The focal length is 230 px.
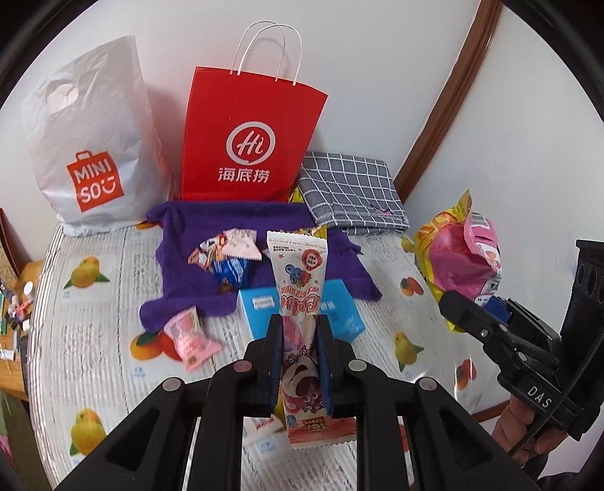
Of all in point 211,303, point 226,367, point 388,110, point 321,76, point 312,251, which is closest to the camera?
point 226,367

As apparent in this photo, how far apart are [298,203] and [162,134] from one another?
0.327 metres

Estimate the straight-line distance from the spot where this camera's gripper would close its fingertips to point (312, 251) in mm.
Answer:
42

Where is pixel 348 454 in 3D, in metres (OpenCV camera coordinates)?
(0.066, 0.244, 0.214)

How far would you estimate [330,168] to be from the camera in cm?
55.4

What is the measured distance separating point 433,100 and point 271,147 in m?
0.589

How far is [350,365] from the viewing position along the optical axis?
78mm

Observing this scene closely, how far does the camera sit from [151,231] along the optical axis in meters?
0.349

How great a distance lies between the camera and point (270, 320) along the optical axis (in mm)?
110

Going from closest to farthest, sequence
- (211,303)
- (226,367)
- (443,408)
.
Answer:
(443,408), (226,367), (211,303)

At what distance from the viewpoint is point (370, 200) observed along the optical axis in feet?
1.900

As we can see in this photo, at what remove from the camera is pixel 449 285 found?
0.121 metres

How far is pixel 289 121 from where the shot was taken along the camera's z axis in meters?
0.338

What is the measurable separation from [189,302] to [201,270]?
0.265ft

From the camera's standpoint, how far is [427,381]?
6.4cm

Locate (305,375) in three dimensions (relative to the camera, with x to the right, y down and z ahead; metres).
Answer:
(0.004, 0.053, 0.099)

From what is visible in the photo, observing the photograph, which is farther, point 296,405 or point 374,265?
point 374,265

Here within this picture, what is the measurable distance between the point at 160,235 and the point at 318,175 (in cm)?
37.3

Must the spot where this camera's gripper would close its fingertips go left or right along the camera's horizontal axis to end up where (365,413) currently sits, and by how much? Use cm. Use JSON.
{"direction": "right", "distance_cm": 2.0}

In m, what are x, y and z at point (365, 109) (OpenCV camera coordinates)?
(0.178, -0.398, 0.491)

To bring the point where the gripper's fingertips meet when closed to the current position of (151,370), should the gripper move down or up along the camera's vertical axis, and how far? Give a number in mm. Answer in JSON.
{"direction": "down", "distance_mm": 93}

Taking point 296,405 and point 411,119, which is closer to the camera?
point 296,405

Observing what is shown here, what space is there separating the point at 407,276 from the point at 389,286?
0.082m

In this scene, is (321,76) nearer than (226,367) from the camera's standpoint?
No

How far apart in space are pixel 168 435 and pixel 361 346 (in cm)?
33.5

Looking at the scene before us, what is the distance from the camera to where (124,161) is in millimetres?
241

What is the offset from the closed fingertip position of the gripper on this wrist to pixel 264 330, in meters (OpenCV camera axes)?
(-0.036, 0.040, 0.116)
